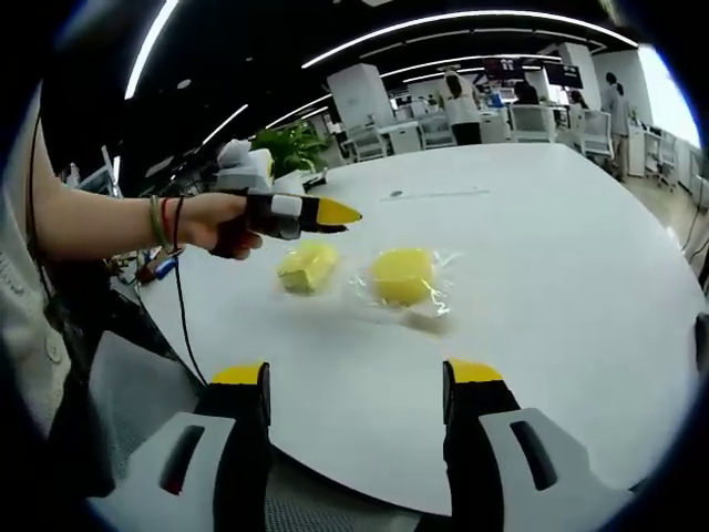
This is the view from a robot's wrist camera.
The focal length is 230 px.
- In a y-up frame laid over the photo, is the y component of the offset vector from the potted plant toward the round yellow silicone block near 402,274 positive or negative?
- negative
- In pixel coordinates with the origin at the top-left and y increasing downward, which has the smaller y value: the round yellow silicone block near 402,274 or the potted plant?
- the potted plant
